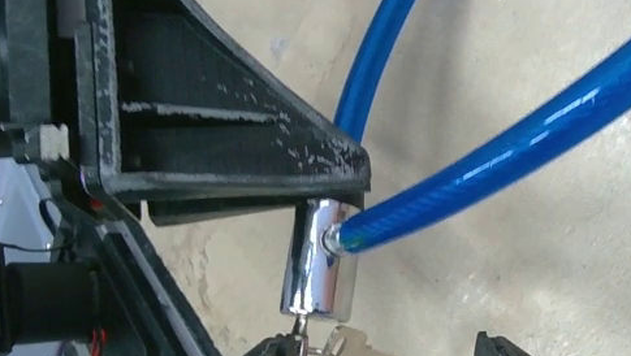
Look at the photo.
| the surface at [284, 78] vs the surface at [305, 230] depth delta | 14.4 cm |
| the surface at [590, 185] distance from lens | 19.3 cm |
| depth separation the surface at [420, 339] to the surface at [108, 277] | 21.4 cm |
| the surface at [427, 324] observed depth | 24.0 cm |
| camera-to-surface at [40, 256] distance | 58.5 cm |
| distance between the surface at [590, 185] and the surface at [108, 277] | 37.5 cm |
